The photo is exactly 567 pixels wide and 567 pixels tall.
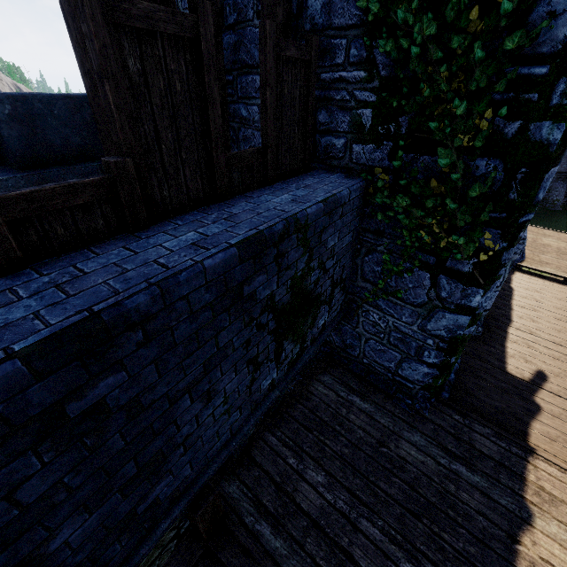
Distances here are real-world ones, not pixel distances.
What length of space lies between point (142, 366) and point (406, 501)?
4483 millimetres

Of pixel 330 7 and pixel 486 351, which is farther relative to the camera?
pixel 486 351

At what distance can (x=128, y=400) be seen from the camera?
1.97 meters

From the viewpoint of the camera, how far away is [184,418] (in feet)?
8.43

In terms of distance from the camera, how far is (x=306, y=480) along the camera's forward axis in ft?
14.6

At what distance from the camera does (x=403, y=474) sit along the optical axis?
178 inches

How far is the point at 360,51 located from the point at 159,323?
4284mm

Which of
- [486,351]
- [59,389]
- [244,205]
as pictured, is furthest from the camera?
[486,351]

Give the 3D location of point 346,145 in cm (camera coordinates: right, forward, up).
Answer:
(99, 444, 216)

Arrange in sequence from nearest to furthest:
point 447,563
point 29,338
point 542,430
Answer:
point 29,338, point 447,563, point 542,430

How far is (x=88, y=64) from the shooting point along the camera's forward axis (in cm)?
346

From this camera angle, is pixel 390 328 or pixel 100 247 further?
pixel 390 328

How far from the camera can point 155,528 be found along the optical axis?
276cm

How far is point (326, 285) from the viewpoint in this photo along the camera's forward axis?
4.44m

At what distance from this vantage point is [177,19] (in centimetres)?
229

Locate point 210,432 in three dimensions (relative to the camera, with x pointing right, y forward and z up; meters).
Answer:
(-0.78, 3.03, -1.59)

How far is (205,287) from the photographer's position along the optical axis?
2.23 meters

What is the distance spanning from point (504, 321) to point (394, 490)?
19.9ft

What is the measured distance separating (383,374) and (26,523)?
5608 mm

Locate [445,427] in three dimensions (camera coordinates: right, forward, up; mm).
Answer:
(2961, 5191, -2636)

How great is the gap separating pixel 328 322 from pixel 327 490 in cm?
259

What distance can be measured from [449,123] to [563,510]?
5.72m
